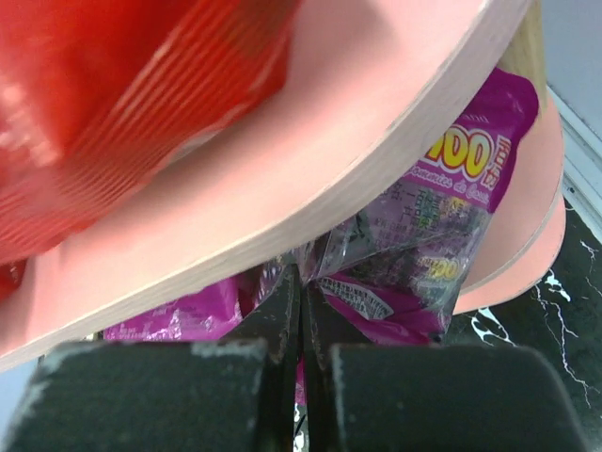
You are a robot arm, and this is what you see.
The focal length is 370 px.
**What distance separates the spot at pixel x=402, y=59 from the camera?**
approx. 7.5 centimeters

**Where along the depth axis is the spot at pixel x=489, y=27, counting from the camera?**
approx. 7.0 centimeters

**Give me the depth of the spot at pixel x=9, y=279.**
approx. 14.0 centimeters

**Based on this photo, what's the distance between the spot at pixel x=402, y=59 and the spot at pixel x=489, y=27?**
approx. 1.7 centimeters

**How far back from the lens is the spot at pixel x=569, y=208?**
approx. 35.2 centimeters

